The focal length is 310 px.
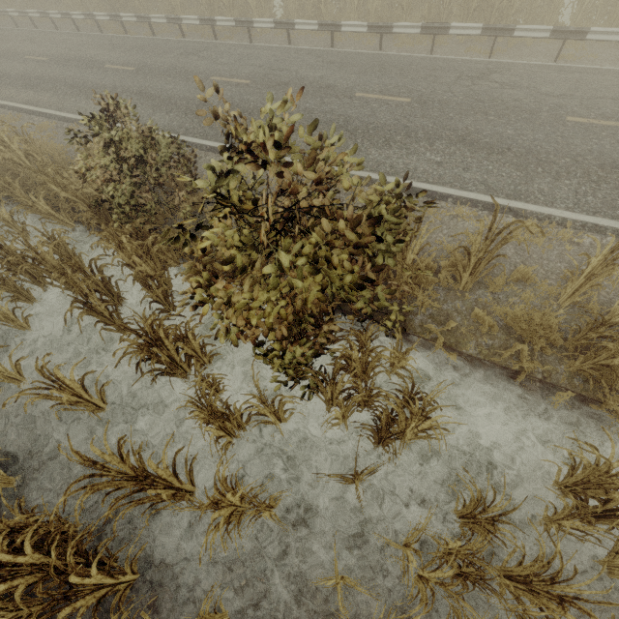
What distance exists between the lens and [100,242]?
6.21m

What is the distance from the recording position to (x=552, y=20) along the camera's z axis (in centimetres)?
1115

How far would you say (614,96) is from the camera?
332 inches

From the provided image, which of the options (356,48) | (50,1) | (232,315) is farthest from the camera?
(50,1)

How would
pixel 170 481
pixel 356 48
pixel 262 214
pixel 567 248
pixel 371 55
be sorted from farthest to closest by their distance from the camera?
1. pixel 356 48
2. pixel 371 55
3. pixel 567 248
4. pixel 170 481
5. pixel 262 214

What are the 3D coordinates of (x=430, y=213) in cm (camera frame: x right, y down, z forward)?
(274, -217, 699)

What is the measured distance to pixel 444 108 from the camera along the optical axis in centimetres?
891

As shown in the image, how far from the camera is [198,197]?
7.91 metres

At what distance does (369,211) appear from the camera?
12.1ft

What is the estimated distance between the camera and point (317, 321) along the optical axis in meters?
4.91

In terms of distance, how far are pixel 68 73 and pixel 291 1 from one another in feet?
34.6

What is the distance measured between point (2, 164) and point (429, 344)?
12.4 metres

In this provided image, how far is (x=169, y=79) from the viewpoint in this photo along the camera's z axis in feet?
39.5

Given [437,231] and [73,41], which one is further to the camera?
[73,41]

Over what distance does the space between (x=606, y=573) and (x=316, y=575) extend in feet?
11.8

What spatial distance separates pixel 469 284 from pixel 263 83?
1032 centimetres

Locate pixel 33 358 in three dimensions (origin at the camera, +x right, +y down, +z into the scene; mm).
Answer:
(-5736, 1015, 6430)

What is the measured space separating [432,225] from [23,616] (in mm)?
8992

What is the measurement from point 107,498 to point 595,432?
7595mm

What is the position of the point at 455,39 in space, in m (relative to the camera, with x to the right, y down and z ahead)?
(5.71, -10.61, 12.15)

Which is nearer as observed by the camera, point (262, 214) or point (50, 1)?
point (262, 214)

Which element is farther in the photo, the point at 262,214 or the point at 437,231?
the point at 437,231

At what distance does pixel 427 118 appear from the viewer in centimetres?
873
